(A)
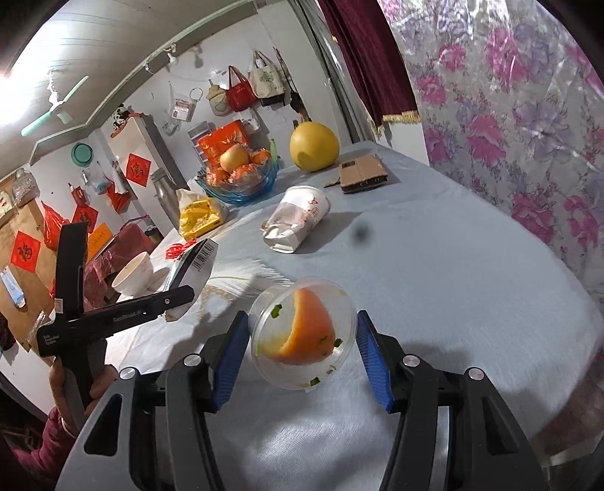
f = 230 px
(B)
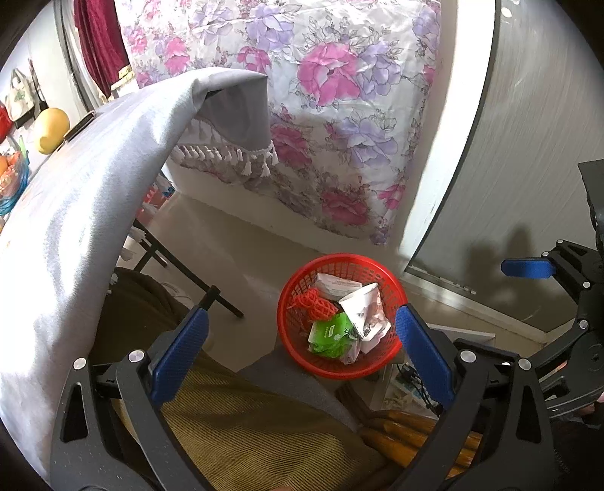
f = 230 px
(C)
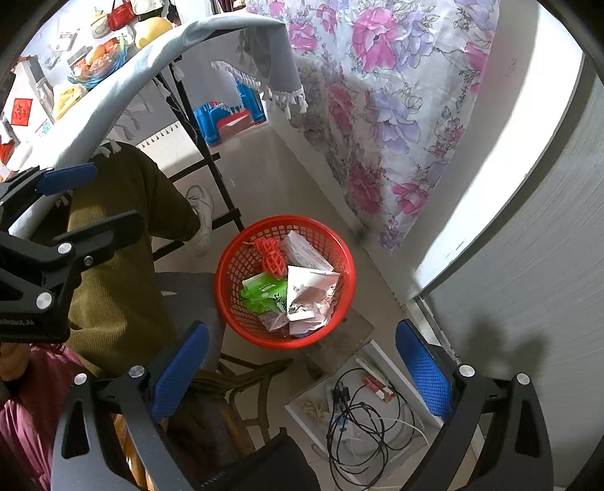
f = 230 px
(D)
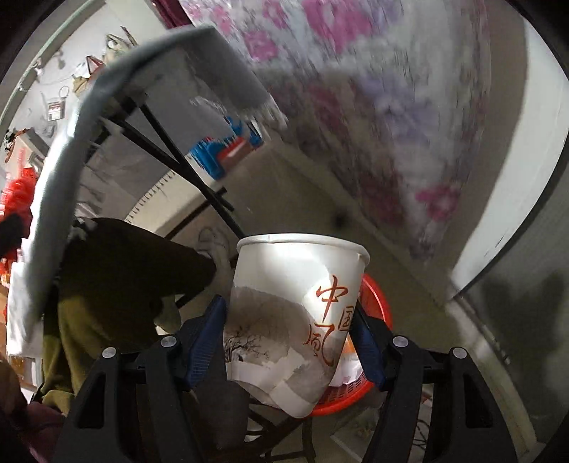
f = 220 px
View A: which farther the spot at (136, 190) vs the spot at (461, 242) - the spot at (136, 190)
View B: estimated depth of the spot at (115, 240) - 11.9 cm
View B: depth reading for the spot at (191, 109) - 14.6 cm
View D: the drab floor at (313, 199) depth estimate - 90.8 cm
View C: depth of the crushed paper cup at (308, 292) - 34.4 cm
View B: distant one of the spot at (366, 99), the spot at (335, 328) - the spot at (335, 328)
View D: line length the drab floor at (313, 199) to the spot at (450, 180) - 74.9 cm
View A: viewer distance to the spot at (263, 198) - 57.6 cm
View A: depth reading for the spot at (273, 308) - 10.8 cm
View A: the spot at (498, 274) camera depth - 14.5 cm
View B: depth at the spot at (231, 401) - 15.1 cm
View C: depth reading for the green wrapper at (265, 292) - 35.7 cm
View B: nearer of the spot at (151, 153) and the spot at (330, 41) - the spot at (151, 153)
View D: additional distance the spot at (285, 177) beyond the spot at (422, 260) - 73.6 cm
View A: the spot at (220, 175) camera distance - 56.3 cm
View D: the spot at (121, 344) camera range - 17.1 cm
